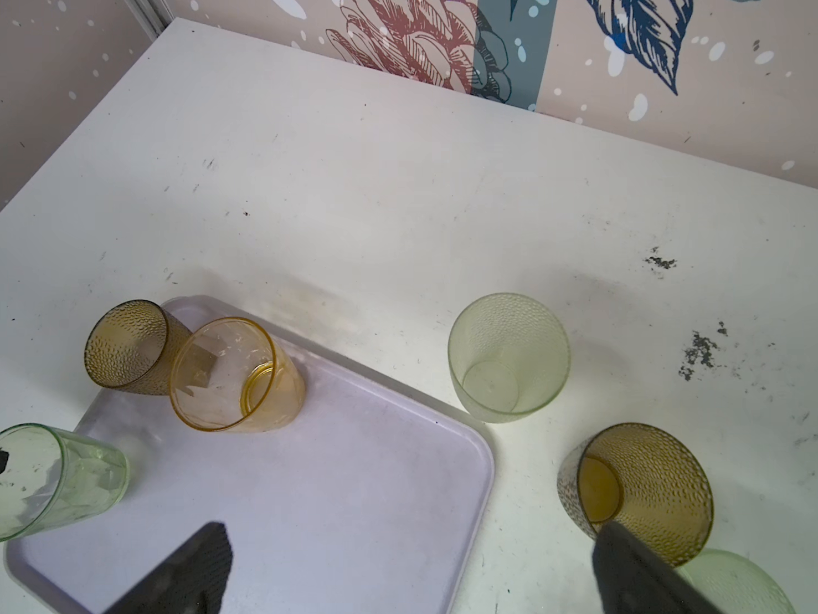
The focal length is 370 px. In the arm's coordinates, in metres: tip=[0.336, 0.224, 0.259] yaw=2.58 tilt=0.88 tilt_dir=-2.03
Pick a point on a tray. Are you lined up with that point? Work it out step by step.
Tray: pixel (349, 497)
Where the gripper would land if it went straight down: (443, 510)
Error right in the image: about -0.082 m
Error up in the image: about 0.010 m
Image right, in the arm's axes = (cos(yaw), sin(yaw)) = (cos(2.58), sin(2.58)) = (-0.846, 0.533)
Image up, in the arm's axes = (-sin(yaw), cos(yaw)) = (-0.533, -0.846)
Move = error right * image right + error up * image up = -0.082 * (-0.846, 0.533) + 0.010 * (-0.533, -0.846) = (0.064, -0.052) m
Goal = tip + move = (0.336, 0.224) + (0.064, -0.052) = (0.400, 0.172) m
Distance to move = sqrt(0.064^2 + (-0.052)^2) = 0.082 m
Lined up (within 0.02 m)? 0.082 >= 0.02, so no
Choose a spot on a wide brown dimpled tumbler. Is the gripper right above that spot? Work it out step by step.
Wide brown dimpled tumbler: pixel (630, 476)
Where the gripper would land if it went straight down: (443, 510)
Error right in the image: about 0.149 m
Error up in the image: about 0.022 m
Image right, in the arm's axes = (cos(yaw), sin(yaw)) = (cos(2.58), sin(2.58)) = (-0.846, 0.533)
Image up, in the arm's axes = (-sin(yaw), cos(yaw)) = (-0.533, -0.846)
Move = error right * image right + error up * image up = 0.149 * (-0.846, 0.533) + 0.022 * (-0.533, -0.846) = (-0.138, 0.061) m
Goal = tip + move = (0.336, 0.224) + (-0.138, 0.061) = (0.198, 0.285) m
Distance to move = sqrt((-0.138)^2 + 0.061^2) = 0.151 m
Lined up (within 0.02 m)? 0.151 >= 0.02, so no
